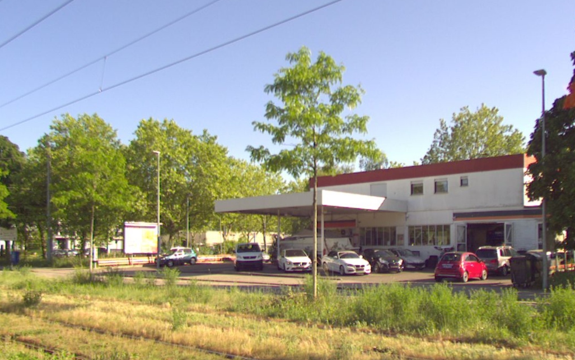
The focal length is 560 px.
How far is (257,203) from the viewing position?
38.3 meters

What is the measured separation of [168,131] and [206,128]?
163 inches

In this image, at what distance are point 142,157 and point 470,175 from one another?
1182 inches

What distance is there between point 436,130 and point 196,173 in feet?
113

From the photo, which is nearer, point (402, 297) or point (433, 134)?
point (402, 297)

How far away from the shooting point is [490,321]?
9559 millimetres

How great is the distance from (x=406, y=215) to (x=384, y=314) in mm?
31979

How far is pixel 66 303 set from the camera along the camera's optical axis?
44.7 feet

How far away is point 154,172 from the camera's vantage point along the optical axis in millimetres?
54466

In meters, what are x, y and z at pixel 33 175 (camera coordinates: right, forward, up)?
(-26.20, 58.73, 0.33)

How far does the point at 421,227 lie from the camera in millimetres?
49989

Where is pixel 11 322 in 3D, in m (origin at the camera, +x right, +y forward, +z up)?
(-5.32, 10.74, -2.67)

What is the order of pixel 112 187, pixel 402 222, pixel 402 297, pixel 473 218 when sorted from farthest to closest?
1. pixel 402 222
2. pixel 473 218
3. pixel 112 187
4. pixel 402 297

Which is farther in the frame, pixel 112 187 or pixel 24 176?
pixel 24 176

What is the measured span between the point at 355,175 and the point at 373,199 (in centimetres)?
686

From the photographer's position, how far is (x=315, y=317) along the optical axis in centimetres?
1111

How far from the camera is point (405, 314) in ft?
34.7

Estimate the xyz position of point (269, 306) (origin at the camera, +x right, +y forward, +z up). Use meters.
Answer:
(-0.42, 12.42, -2.77)

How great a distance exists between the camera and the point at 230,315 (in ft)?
37.5

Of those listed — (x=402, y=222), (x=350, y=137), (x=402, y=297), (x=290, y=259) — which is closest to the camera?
(x=402, y=297)

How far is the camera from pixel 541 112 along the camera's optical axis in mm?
26023

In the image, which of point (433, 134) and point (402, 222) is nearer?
point (402, 222)

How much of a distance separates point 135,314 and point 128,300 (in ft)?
14.2
